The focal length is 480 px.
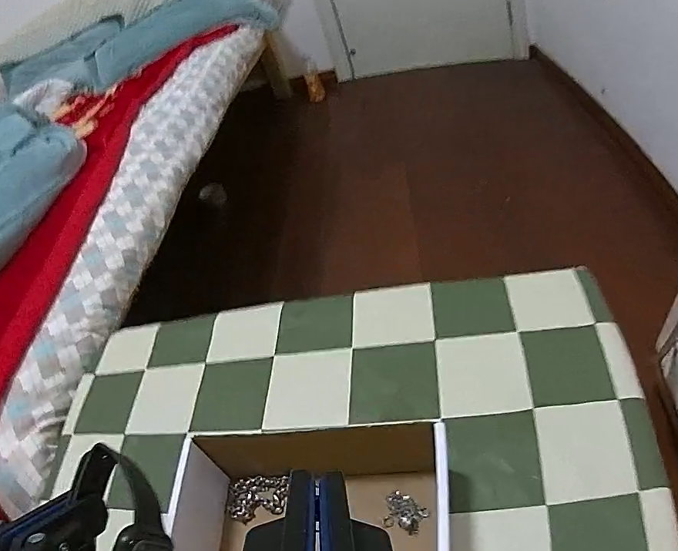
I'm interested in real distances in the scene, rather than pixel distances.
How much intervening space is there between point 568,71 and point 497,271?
1.15m

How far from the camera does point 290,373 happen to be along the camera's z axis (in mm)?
422

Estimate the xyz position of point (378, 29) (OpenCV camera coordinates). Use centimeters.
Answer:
(19.0, -114.8, 198.9)

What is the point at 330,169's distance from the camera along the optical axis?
1.57 m

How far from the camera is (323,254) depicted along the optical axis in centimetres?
125.0

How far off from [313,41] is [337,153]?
78.4 centimetres

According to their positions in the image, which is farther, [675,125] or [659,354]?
[675,125]

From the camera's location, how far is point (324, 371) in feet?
1.36

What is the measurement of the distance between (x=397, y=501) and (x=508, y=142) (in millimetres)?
1425

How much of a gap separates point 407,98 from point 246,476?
1.83 metres

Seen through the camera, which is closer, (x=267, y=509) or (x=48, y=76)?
(x=267, y=509)

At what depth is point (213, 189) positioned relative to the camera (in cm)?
156.9

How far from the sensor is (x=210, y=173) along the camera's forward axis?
5.837ft

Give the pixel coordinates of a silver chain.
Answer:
[258, 495]

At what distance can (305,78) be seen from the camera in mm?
2062

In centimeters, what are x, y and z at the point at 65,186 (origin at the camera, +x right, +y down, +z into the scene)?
(-51.9, -19.4, 80.3)

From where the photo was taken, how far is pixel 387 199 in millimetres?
1368

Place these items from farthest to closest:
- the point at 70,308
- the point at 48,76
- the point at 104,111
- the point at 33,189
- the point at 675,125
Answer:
the point at 48,76, the point at 104,111, the point at 675,125, the point at 33,189, the point at 70,308
